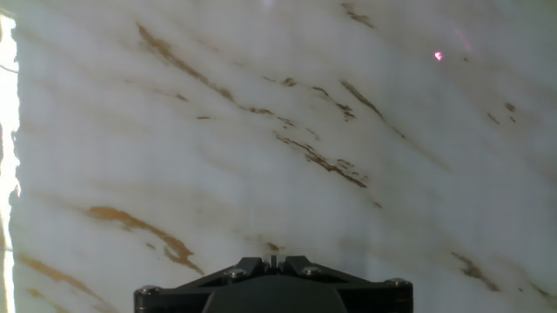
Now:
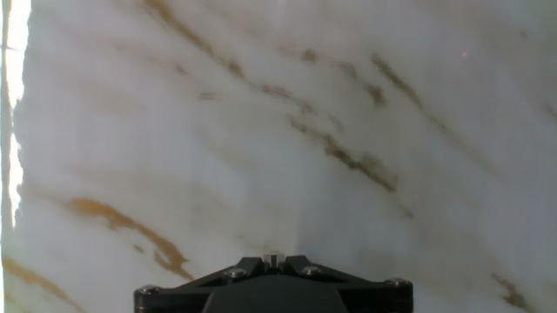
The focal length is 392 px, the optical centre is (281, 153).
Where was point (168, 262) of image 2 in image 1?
[176, 255]
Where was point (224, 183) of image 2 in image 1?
[222, 190]
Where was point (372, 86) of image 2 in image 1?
[342, 105]
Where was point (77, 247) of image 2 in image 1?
[99, 249]
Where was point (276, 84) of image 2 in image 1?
[262, 106]
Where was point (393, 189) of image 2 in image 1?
[365, 186]
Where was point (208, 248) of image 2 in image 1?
[210, 245]
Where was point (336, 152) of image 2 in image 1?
[315, 159]
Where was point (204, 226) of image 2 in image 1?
[206, 227]
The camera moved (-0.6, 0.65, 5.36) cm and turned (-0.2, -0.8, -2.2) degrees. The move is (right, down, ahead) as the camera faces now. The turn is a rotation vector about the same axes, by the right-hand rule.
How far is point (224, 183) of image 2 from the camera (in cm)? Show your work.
Match in image 1: (222, 190)
Lens distortion: small
Without the rotation = (222, 190) rotated by (0.2, 0.8, 2.2) degrees = (226, 186)
Parallax in y = 186 - 183 = 3 px, too small to triangulate
Estimated depth ≈ 27.9 cm
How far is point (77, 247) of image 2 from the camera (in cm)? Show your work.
Match in image 1: (99, 249)
Lens distortion: small
Without the rotation = (99, 249) rotated by (0.2, 0.8, 2.2) degrees = (102, 240)
Parallax in x = 102 - 77 = 25 px
Pixels from centre = 102 - 281 = -179 px
Depth = (focal length × move right - pixels from centre × move ahead) / parallax = (392 × (-0.6) - (-179) × 5.36) / 25 = (-235.2 - (-959.44)) / 25 = 724.24 / 25 = 29.0 cm
